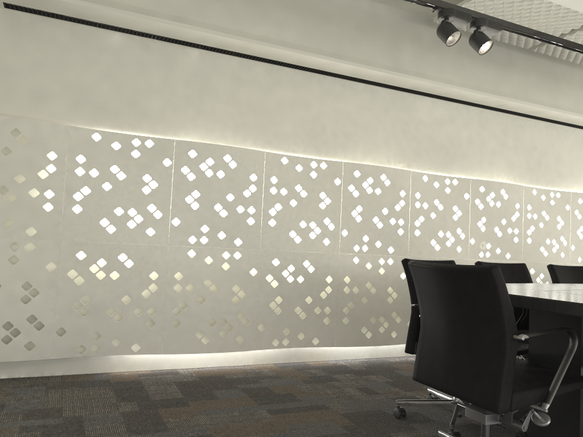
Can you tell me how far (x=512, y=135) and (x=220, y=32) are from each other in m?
2.73

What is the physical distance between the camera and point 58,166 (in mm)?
2821

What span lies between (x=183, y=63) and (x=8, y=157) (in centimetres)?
116

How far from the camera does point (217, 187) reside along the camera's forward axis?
319 centimetres

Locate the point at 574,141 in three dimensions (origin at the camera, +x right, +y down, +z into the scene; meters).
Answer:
(2.64, -0.72, 4.70)

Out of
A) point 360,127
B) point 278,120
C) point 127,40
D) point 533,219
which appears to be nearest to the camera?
point 127,40

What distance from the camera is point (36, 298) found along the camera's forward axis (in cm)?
276

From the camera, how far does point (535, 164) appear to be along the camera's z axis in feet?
14.7

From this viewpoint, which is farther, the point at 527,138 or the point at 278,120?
the point at 527,138

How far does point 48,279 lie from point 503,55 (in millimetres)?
3949

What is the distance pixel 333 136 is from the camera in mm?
3631

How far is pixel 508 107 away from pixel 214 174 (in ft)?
8.36

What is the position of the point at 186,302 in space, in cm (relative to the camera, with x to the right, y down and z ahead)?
(-64, 51, 309)

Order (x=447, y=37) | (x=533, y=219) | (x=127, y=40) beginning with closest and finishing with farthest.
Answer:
(x=447, y=37), (x=127, y=40), (x=533, y=219)

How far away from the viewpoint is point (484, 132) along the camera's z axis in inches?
167

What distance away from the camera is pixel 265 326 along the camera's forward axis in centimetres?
331

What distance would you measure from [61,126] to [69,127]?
4 centimetres

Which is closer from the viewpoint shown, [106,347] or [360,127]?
[106,347]

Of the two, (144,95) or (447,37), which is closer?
(447,37)

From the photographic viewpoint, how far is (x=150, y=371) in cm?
302

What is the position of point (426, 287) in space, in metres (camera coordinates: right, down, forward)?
(0.48, 0.25, 1.81)

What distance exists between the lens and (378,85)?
12.3ft

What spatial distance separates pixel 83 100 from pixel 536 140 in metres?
3.73
